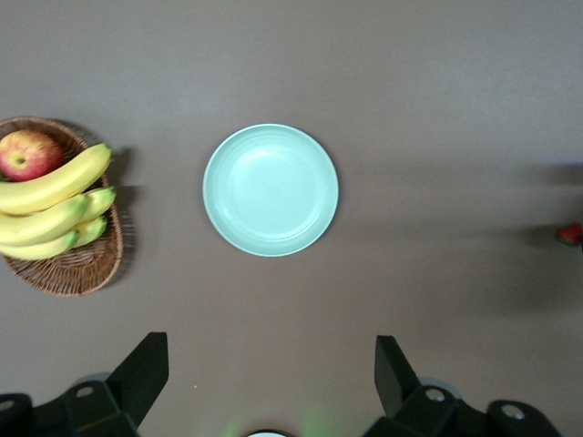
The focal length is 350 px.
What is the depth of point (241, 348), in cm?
62.2
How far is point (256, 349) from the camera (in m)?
0.621
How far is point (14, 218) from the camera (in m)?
0.474
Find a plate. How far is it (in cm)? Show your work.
Location: (271, 189)
Opposite edges: (202, 190), (339, 190)
Size in the image = 339 - 202 = 137 px
Actual size: about 20.2 cm
Distance from the camera = focal length * actual size / size in the image = 350 * 20.2 / 137 = 51.6 cm
